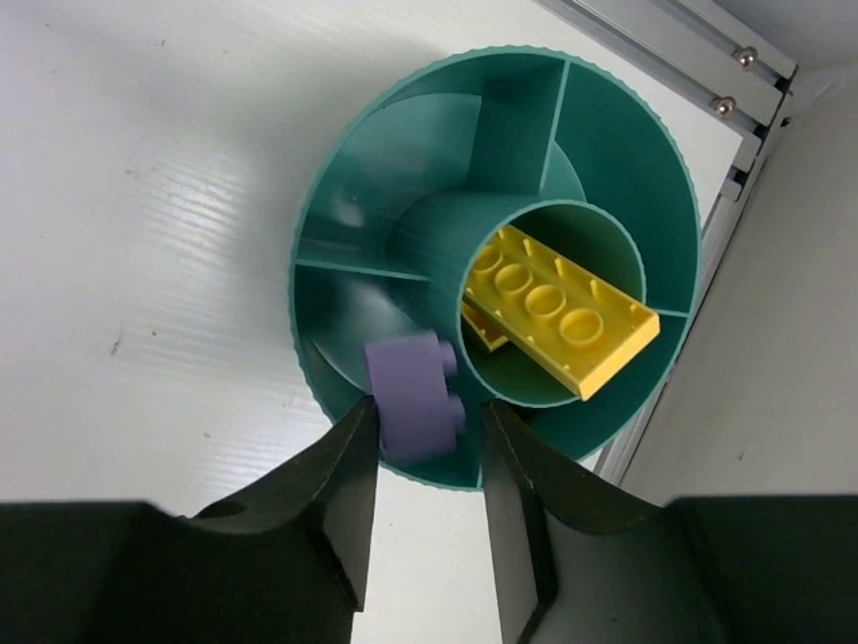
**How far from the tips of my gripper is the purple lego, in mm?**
8 millimetres.

